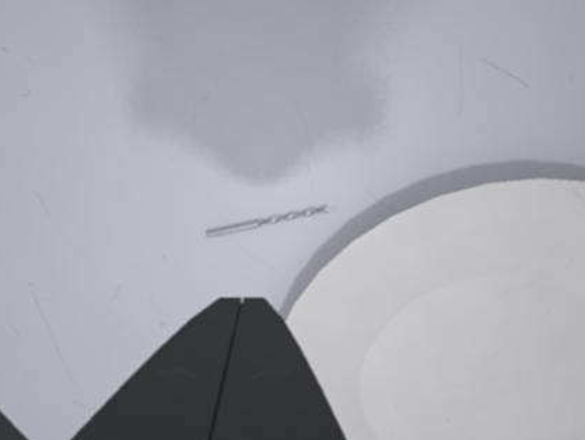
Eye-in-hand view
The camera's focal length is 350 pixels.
Question: Measure the surface at (165, 266) to the plate at (489, 337), straight line. I need it in m. Answer in JSON.
Answer: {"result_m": 0.170}

Question: Identify whichever of the plate at (489, 337) and the surface at (272, 128) lies farther from the camera. Answer in JSON.
Answer: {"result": "plate at (489, 337)"}

Question: How far is the surface at (398, 391) from where the picture was taken in m? Answer in JSON.
Answer: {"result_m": 0.193}

Question: In this image, is the surface at (504, 104) over 0.1m away from the camera? Answer in JSON.
Answer: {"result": true}

Question: For my depth test, please say which of the surface at (165, 266) and the surface at (325, 17) is the farther object. Answer in JSON.
Answer: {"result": "surface at (165, 266)"}

